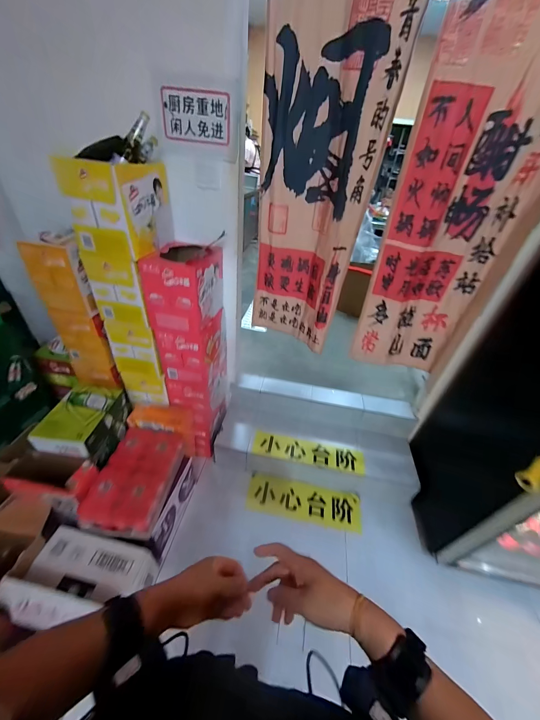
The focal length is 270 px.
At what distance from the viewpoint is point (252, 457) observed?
163.6 cm

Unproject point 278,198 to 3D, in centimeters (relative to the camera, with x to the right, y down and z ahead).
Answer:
(3.5, -70.2, 116.2)

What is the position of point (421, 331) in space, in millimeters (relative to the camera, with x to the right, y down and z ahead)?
(834, -157, 1470)

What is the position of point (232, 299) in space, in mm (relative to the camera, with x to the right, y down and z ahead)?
(-188, -303, 1339)

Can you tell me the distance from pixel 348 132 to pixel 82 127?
4.355ft

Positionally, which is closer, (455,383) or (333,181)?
(333,181)

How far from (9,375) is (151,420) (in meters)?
0.645

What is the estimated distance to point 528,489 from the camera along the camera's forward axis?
0.859m

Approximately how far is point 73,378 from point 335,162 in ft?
5.377

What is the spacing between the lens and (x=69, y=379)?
145.6cm

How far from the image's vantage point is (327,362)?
2084 millimetres

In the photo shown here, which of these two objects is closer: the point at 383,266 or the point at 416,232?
the point at 416,232

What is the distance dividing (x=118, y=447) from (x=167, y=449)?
23.9 cm

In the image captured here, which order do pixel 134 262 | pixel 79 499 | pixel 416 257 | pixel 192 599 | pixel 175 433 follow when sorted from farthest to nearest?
pixel 175 433 > pixel 416 257 > pixel 79 499 > pixel 134 262 > pixel 192 599

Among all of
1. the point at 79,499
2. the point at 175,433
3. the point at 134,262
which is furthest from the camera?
the point at 175,433

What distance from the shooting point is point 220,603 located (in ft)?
1.249

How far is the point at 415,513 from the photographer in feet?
4.962

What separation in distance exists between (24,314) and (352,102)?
175.7cm

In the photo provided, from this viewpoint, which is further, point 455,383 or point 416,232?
point 455,383

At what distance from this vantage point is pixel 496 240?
1125 mm

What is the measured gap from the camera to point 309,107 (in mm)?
950

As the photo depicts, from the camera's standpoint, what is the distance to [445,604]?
131.8 cm

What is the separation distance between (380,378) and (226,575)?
1788mm
